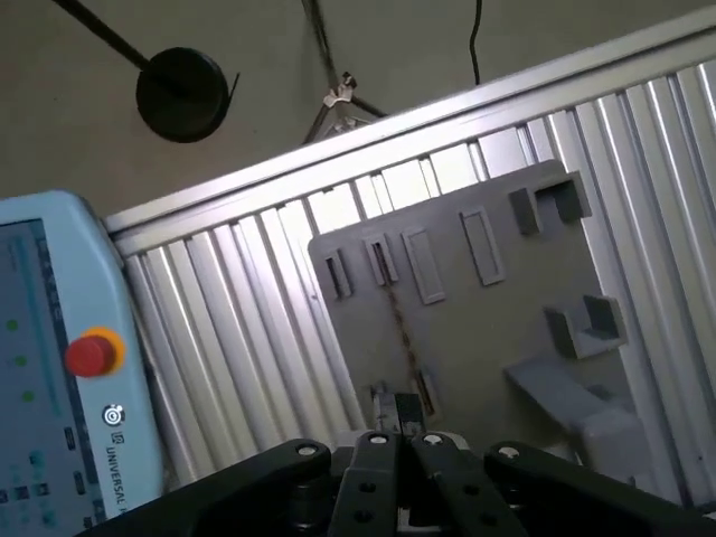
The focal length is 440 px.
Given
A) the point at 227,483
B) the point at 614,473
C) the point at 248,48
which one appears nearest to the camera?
the point at 227,483

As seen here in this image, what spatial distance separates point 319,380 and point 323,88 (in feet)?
3.07

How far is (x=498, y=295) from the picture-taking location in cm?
34.0

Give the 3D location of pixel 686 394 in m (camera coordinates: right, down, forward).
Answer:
(0.261, 0.097, 0.348)

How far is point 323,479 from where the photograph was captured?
0.11 meters

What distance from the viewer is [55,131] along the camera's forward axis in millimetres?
1144

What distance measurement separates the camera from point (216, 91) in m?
1.09

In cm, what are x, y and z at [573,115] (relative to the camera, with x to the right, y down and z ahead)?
(16.8, -12.3, 34.3)

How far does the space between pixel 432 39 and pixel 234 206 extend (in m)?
0.94

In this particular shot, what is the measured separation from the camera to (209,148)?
1137mm

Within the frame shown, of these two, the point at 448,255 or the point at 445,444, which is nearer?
the point at 445,444

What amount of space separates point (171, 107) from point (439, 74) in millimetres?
671

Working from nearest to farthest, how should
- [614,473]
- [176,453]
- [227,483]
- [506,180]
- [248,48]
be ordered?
[227,483] → [614,473] → [506,180] → [176,453] → [248,48]

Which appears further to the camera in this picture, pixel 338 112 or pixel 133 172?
pixel 133 172

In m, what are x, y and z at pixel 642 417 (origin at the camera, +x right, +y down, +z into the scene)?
(0.228, 0.116, 0.351)

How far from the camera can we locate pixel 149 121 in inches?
43.25

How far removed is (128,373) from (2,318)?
104mm

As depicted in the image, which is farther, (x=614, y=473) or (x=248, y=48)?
(x=248, y=48)

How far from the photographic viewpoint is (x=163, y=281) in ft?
1.16

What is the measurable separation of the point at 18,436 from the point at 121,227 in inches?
7.01

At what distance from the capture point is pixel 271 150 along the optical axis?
113.3 centimetres

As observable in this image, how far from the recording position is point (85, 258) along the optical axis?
321 millimetres

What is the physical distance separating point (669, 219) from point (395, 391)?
252 millimetres
